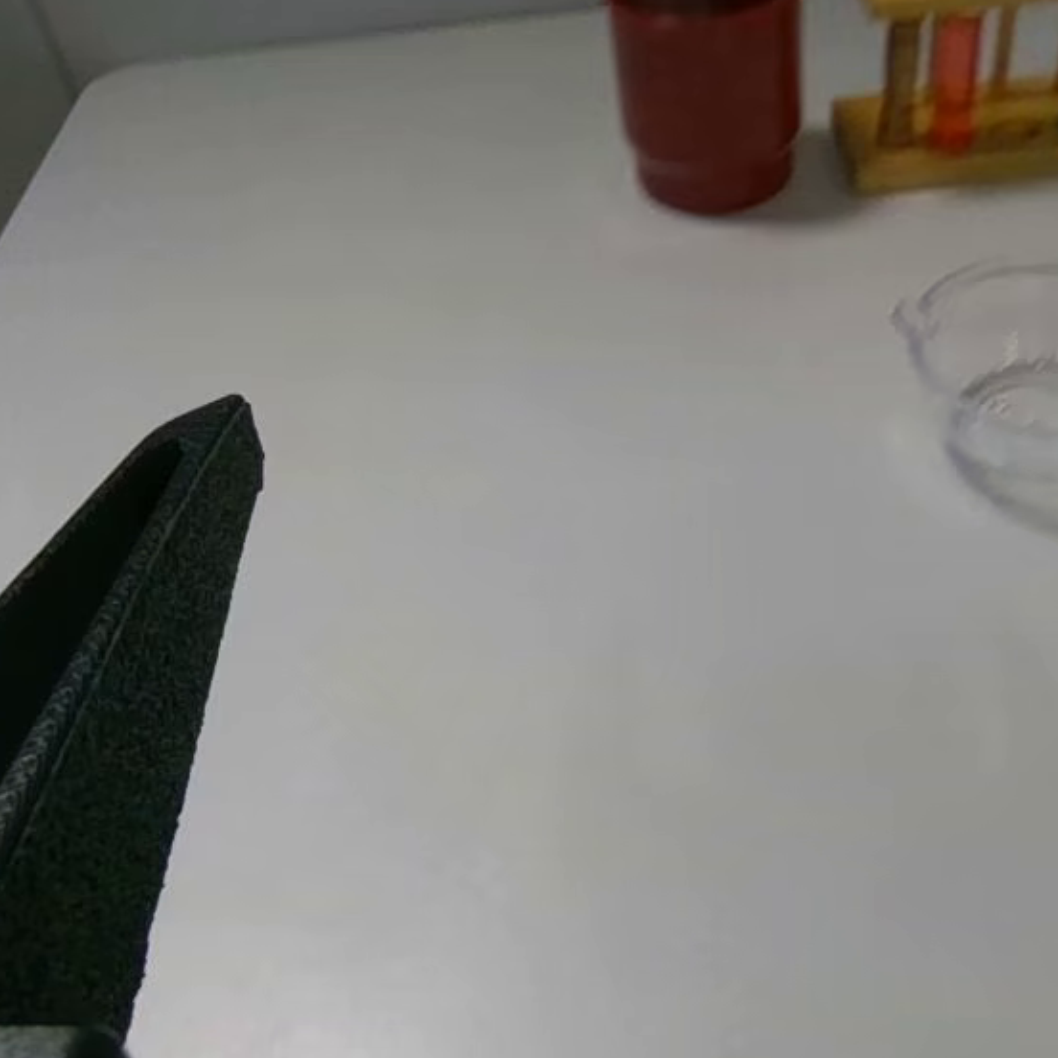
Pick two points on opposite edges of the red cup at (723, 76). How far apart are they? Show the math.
Physical span ≈ 7.2 cm
Opposite edges: (618, 76), (798, 76)
Span in the image = 798 - 618 = 180 px
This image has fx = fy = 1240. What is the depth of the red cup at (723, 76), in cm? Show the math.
Distance = focal length × physical span / span in the image = 1240 × 7.2 / 180 = 49.6 cm
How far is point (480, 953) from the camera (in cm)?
30.1
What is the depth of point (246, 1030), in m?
0.292
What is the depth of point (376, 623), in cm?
38.0
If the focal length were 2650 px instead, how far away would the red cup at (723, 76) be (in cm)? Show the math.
Distance = focal length × physical span / span in the image = 2650 × 7.2 / 180 = 106.0 cm
